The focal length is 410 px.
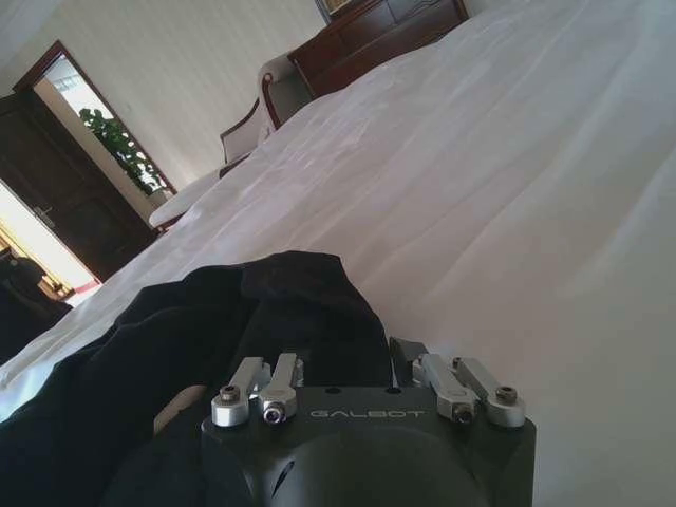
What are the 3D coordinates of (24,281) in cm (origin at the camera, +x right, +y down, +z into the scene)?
(-261.6, 20.8, 346.6)

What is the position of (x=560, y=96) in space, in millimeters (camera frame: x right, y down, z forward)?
(214, -152, 387)

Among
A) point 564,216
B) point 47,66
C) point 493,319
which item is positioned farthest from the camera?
point 47,66

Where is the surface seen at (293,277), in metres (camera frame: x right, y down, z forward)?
(-0.024, 0.012, 0.243)

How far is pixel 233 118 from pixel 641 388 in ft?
13.103

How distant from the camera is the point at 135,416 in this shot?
227 millimetres

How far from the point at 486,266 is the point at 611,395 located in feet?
0.349

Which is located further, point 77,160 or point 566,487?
point 77,160

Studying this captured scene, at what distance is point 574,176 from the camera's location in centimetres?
28.0

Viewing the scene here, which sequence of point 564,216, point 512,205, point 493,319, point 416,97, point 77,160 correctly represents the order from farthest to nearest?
point 77,160
point 416,97
point 512,205
point 564,216
point 493,319

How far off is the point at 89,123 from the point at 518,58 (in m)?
4.835

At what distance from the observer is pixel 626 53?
1.257 feet

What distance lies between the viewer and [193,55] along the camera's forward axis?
354.3 centimetres

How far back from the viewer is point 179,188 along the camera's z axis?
441.0 centimetres

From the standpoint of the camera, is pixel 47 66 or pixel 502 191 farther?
pixel 47 66

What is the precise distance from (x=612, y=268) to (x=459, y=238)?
10.1 cm

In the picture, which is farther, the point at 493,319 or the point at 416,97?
the point at 416,97

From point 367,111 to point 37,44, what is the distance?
177.80 inches

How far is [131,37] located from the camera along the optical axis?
3.601m

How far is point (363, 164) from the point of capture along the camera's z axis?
540 millimetres

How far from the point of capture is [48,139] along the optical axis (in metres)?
4.275

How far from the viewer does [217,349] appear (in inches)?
10.46

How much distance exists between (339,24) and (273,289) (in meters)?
2.916
